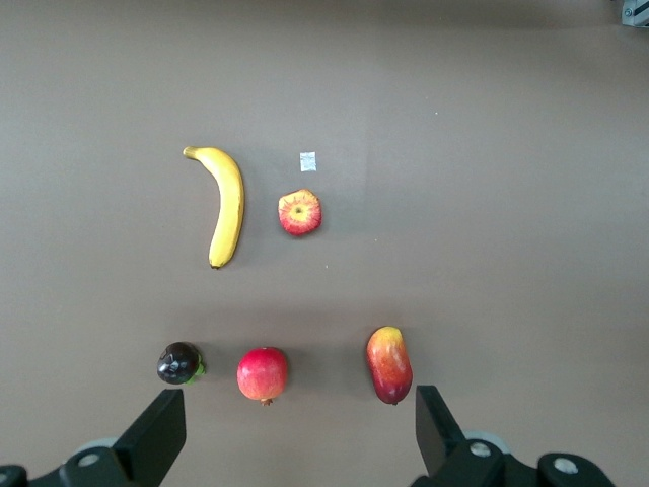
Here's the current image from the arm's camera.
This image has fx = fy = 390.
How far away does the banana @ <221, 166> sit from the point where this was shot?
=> The banana @ <221, 166> sits about 588 millimetres away.
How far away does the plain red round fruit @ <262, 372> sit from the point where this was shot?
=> The plain red round fruit @ <262, 372> sits about 580 millimetres away.
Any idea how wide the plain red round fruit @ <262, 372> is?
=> Around 73 millimetres, I'd say.
